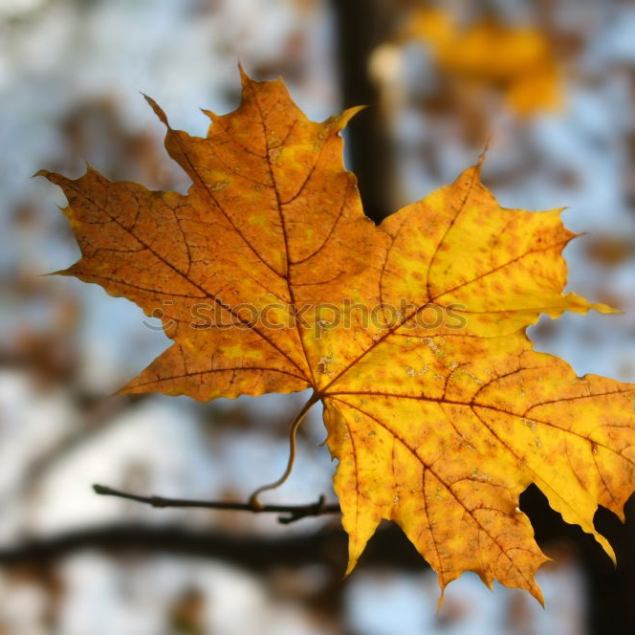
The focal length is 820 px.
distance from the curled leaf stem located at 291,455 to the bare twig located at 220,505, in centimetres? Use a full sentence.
Measured in 3D, the distance from the curled leaf stem located at 291,455 to the bare twig located at 220,505 is 2.1 cm.

